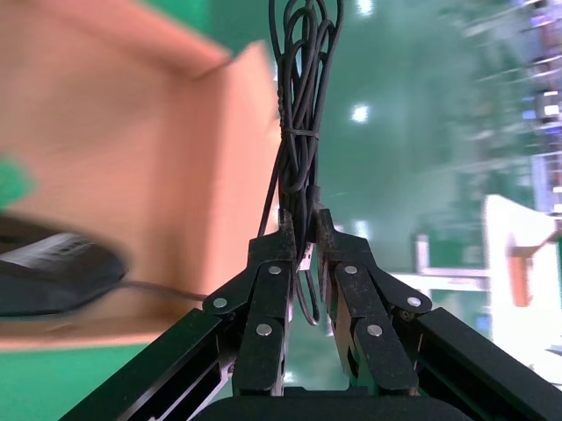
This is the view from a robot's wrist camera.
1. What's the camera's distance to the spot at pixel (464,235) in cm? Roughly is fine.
roughly 241 centimeters
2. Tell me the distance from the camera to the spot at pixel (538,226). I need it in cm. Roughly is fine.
roughly 130 centimeters
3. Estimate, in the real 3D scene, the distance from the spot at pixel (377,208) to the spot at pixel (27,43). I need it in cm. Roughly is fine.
roughly 154 centimeters
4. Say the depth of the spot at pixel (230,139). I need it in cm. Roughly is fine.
roughly 34 centimeters
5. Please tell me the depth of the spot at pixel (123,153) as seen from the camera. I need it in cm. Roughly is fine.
roughly 33 centimeters
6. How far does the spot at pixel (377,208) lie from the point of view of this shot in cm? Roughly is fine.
roughly 170 centimeters
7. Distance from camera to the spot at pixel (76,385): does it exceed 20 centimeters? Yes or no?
yes
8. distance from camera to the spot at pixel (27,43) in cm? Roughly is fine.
roughly 29 centimeters
